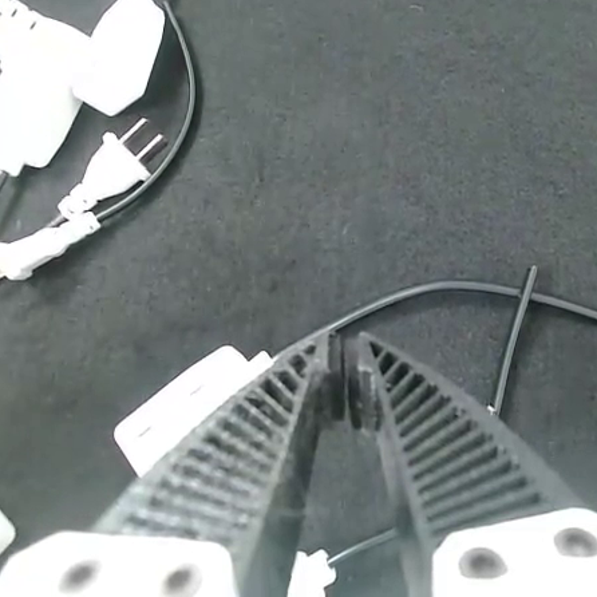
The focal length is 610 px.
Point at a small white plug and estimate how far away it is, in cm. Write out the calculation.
Position in the image: (115, 169)
Edges: (91, 159), (131, 186)
Span in pixels = √((131 − 91)² + (186 − 159)²) = 48 px
Real span ≈ 2.0 cm
Distance from the camera = focal length × real span ÷ span in pixels = 610 × 2.0 ÷ 48 = 25.4 cm
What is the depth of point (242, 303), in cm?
23.6
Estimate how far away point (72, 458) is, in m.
0.22
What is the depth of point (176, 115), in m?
0.27
